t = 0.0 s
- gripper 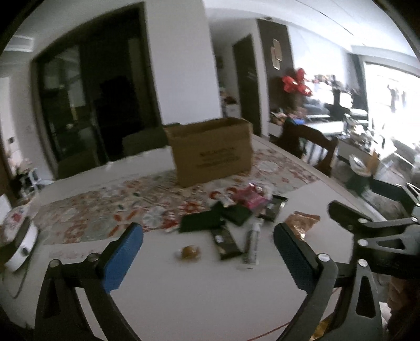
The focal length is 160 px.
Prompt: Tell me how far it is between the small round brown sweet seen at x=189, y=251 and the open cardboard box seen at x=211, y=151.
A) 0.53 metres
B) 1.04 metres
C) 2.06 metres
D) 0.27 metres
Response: D

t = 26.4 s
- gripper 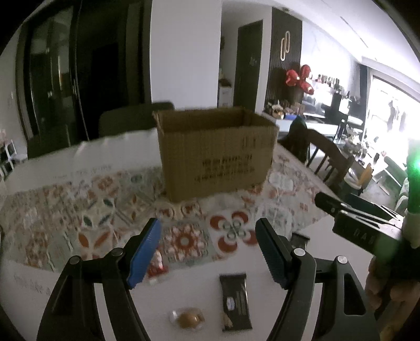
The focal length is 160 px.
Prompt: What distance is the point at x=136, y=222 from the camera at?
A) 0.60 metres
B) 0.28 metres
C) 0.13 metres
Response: B

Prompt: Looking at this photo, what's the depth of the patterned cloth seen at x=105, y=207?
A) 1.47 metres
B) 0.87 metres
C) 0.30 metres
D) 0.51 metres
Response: C

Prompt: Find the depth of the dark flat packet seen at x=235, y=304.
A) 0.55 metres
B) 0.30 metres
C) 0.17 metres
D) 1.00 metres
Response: C

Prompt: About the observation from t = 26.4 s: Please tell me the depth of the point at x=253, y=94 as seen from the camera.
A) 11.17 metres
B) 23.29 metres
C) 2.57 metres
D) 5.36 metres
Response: C

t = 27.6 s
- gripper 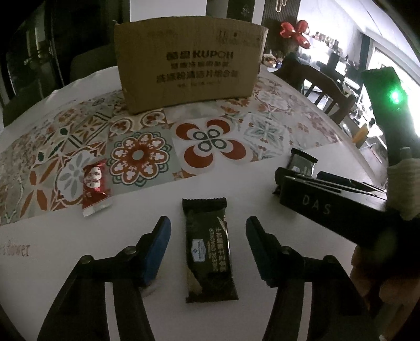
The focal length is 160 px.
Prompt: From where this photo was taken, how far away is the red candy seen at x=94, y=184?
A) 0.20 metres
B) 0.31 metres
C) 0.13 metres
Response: C

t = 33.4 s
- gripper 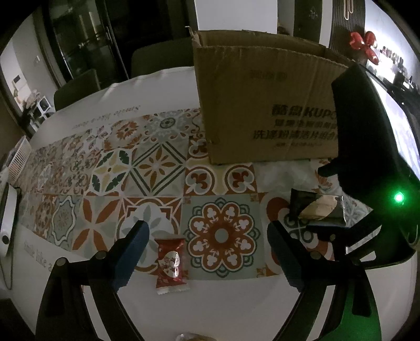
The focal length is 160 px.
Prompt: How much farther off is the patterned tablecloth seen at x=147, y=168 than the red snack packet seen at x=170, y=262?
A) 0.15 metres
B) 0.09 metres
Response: B

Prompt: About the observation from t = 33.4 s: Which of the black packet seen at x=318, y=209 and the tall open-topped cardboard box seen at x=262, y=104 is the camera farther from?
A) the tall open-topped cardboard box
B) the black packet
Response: B

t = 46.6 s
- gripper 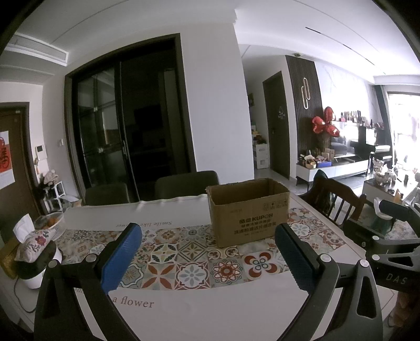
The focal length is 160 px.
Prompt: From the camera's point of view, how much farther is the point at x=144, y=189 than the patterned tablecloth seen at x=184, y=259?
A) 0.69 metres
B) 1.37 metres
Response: B

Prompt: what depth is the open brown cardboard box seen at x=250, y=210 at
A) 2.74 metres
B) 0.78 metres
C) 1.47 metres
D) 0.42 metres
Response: D

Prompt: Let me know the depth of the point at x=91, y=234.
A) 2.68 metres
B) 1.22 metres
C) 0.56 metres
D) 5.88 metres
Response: C

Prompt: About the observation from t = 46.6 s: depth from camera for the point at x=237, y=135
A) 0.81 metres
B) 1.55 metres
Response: B

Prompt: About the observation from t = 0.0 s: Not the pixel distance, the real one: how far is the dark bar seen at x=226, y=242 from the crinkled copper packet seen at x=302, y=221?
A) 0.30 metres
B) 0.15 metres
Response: B

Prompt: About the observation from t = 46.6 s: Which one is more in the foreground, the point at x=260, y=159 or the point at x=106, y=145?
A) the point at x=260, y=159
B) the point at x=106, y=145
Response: B

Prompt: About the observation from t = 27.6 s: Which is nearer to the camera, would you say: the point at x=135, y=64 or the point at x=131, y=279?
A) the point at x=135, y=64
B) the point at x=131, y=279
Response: B

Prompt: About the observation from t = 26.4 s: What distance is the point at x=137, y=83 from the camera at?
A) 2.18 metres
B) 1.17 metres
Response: B

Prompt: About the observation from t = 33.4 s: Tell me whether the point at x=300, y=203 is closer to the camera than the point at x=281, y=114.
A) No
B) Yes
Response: A

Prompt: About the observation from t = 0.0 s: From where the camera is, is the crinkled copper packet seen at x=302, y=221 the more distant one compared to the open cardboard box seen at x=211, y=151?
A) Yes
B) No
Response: B

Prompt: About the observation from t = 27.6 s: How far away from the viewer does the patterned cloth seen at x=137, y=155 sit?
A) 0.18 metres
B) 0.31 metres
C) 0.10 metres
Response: A

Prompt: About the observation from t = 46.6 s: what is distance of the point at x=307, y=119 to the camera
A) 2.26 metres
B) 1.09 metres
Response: A

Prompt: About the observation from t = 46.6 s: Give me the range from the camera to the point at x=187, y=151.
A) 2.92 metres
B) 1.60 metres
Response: B

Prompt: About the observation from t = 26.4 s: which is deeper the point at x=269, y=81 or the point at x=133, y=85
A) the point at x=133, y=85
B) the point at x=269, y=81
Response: B

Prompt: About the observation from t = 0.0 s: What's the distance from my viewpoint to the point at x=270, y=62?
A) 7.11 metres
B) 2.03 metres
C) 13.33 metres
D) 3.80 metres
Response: B

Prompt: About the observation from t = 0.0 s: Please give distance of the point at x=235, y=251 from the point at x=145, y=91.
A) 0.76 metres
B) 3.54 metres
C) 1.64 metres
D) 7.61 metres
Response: C

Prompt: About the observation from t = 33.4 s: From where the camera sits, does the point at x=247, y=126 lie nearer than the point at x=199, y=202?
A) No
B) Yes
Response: B

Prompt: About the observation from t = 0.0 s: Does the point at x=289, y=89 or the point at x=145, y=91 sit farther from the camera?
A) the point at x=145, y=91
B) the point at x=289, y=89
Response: B

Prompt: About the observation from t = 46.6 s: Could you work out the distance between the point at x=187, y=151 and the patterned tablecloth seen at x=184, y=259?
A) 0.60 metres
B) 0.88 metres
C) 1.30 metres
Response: C

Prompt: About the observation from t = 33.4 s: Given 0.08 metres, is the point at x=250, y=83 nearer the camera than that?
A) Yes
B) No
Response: B

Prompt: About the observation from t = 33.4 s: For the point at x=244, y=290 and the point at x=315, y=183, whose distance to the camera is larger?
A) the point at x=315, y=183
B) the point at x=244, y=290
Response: A

